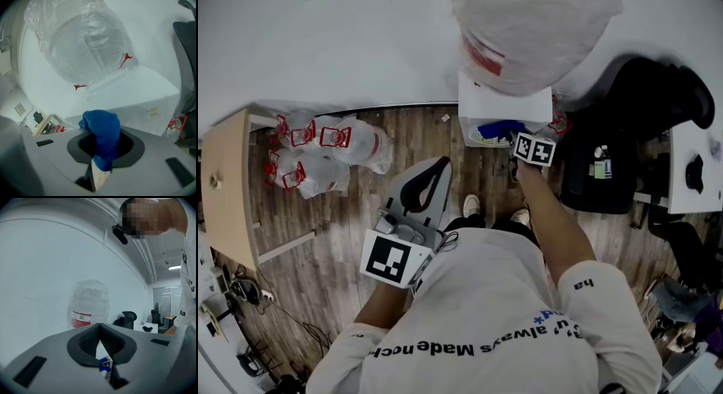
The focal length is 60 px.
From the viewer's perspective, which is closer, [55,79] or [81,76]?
[81,76]

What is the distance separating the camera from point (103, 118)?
7.5cm

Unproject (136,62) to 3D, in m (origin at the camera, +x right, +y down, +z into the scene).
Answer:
(0.192, -0.184, 0.225)

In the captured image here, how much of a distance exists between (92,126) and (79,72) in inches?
4.73

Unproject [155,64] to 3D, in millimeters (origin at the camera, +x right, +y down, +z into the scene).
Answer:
(294, -179, 183)

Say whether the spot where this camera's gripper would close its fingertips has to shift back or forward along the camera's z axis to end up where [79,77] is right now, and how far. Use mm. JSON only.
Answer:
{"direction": "forward", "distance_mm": 38}

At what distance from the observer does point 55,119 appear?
3.567 ft

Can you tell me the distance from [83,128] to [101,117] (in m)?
0.04

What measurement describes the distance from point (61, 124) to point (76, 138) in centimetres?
135.5

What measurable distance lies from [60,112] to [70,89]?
63.2 cm

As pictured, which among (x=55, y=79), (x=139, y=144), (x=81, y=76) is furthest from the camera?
(x=55, y=79)

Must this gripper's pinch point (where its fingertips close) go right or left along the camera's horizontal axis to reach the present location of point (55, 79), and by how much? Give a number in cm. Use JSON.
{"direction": "left", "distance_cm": 39.6}

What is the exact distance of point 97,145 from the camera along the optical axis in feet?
0.22

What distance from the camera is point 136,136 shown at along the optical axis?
5.7cm

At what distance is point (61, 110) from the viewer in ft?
2.66

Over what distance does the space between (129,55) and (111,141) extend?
1.113ft

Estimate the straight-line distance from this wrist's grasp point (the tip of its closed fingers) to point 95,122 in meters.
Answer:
0.04

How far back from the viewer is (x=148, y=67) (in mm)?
214

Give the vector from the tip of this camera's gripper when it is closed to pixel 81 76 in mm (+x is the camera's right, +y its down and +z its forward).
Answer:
(-51, -105, 35)

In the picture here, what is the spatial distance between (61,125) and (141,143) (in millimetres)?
1399

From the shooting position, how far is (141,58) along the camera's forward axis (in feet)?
0.67

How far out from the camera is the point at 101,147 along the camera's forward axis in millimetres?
62

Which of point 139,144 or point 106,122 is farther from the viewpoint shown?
point 106,122

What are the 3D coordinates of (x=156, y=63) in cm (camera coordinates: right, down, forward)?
(29.7, -18.0, 18.0)

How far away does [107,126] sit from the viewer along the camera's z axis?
7.0cm

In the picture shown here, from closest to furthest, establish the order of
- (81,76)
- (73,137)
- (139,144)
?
1. (139,144)
2. (73,137)
3. (81,76)

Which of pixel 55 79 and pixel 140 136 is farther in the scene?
pixel 55 79
